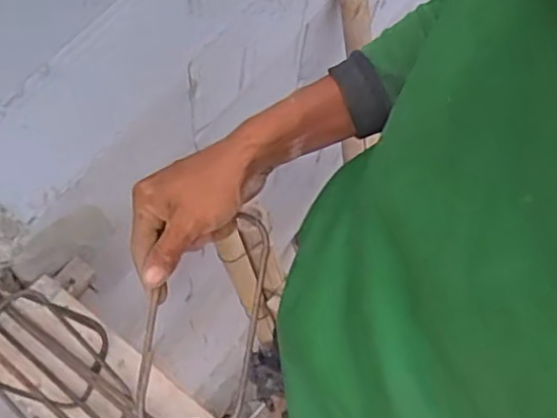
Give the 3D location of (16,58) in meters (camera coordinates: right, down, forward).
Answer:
(-0.208, -0.120, 0.492)

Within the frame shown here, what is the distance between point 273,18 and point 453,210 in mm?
659

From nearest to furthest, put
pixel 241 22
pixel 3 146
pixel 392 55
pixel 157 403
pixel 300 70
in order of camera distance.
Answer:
pixel 392 55, pixel 3 146, pixel 157 403, pixel 241 22, pixel 300 70

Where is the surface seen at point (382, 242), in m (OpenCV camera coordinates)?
(0.061, 0.019, 0.376)

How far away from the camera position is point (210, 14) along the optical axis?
72.5 cm

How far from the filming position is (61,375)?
0.719 meters

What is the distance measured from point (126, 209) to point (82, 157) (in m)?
0.190

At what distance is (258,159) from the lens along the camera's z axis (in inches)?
19.57

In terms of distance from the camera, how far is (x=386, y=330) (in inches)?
14.82

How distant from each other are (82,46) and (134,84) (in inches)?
4.99

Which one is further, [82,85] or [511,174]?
[82,85]

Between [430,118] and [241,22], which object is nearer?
[430,118]

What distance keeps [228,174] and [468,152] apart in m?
0.235

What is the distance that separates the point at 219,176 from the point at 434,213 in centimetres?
21.1

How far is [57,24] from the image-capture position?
1.654 feet

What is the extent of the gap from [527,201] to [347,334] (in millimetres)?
209

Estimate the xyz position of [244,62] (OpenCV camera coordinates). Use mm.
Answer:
(-51, -213, 906)

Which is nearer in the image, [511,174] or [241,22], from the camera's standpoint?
[511,174]

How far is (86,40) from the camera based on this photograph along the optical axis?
54.9 centimetres

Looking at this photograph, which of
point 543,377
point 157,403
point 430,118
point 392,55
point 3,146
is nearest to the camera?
point 543,377

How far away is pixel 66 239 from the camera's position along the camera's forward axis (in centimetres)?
78.4

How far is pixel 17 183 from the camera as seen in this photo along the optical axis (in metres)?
0.605

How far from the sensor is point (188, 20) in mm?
694
